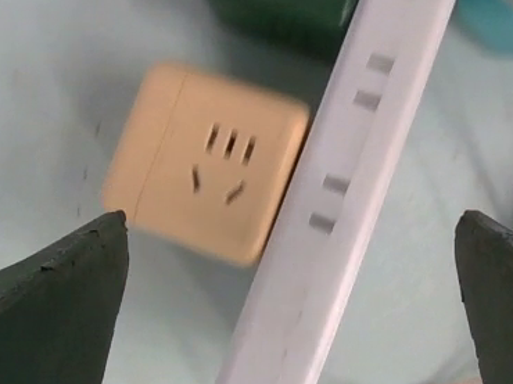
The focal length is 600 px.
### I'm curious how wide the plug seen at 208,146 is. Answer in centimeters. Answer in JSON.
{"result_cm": 5.7}

